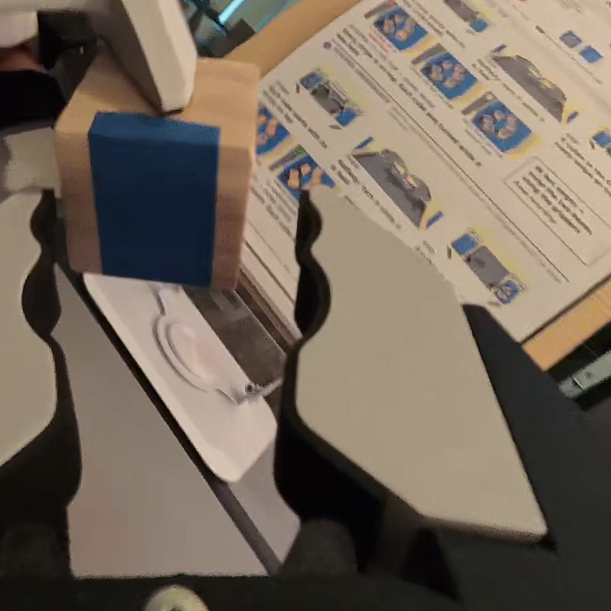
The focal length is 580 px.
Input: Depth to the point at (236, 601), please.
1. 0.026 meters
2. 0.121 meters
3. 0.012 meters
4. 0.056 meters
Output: 4
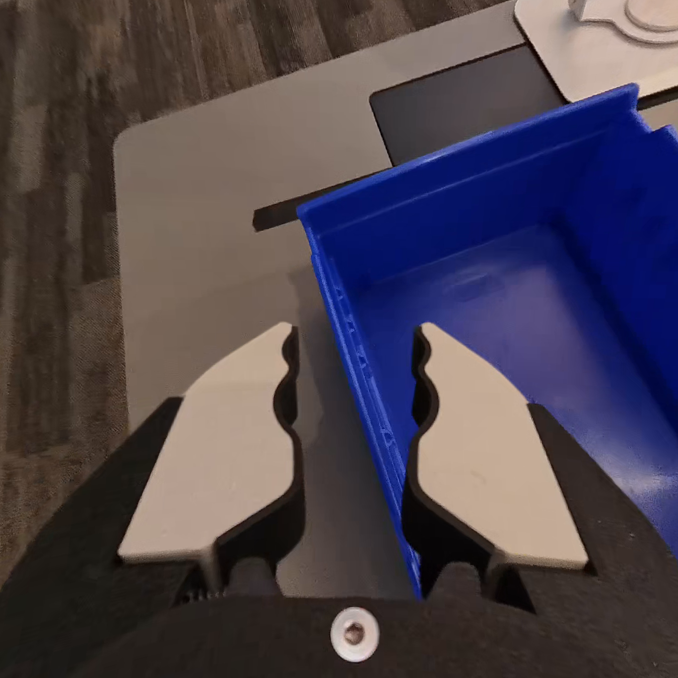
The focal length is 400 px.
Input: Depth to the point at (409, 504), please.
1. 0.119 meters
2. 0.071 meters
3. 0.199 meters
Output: 2
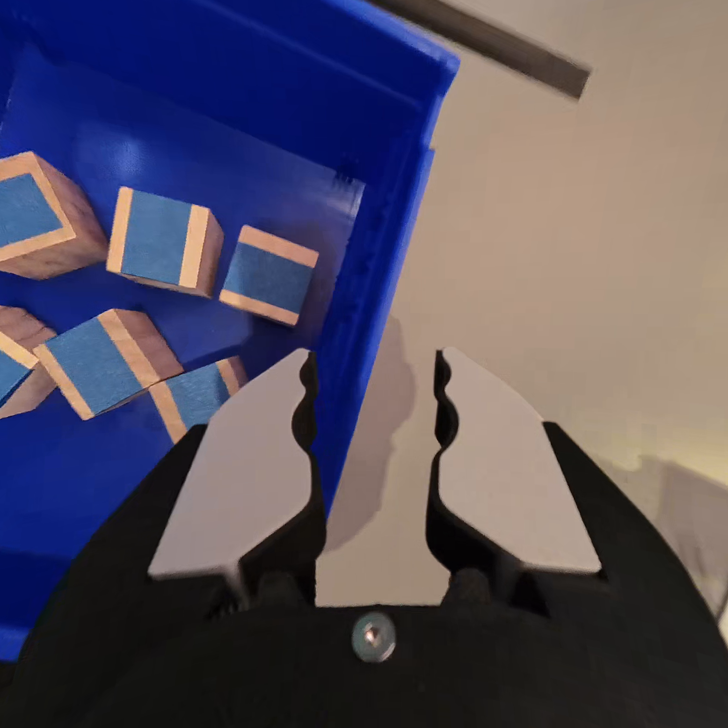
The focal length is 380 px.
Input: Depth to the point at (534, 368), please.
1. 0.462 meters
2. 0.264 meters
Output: 2
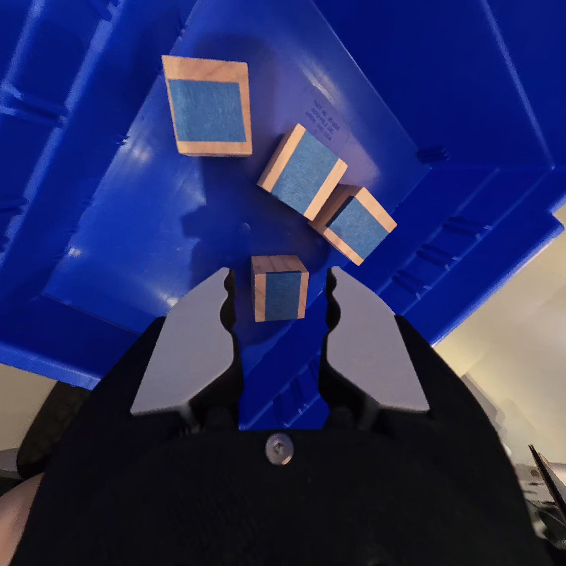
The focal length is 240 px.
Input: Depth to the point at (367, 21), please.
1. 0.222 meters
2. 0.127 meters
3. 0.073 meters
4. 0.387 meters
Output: 2
